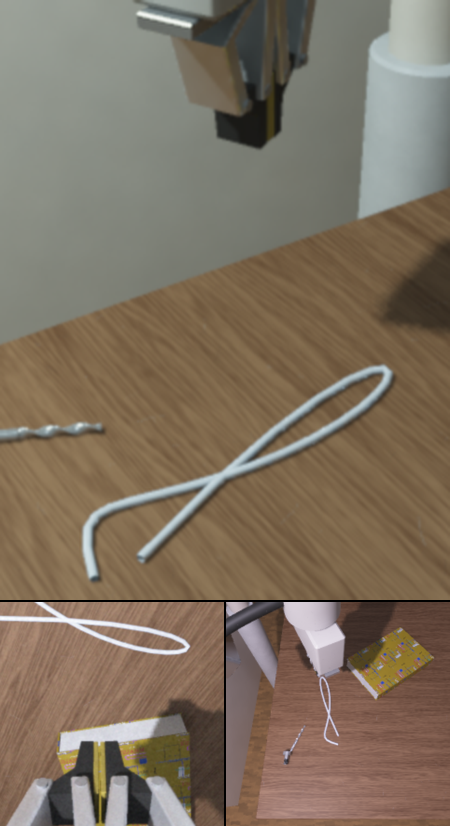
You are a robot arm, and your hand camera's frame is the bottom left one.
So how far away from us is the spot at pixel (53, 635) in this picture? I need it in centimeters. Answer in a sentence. From the lens, the spot at pixel (53, 635) is about 30.2 cm away.
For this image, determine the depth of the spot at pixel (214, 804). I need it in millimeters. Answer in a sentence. Looking through the camera, the spot at pixel (214, 804) is about 480 mm away.
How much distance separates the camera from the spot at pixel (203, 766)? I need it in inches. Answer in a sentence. The spot at pixel (203, 766) lies at roughly 16.9 in from the camera.
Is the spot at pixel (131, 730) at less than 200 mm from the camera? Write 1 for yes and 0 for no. 0
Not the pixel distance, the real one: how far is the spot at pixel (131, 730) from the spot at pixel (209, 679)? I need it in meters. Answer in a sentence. Going straight from the spot at pixel (131, 730) to the spot at pixel (209, 679) covers 0.098 m.
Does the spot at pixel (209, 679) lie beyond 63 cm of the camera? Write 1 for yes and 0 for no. 0
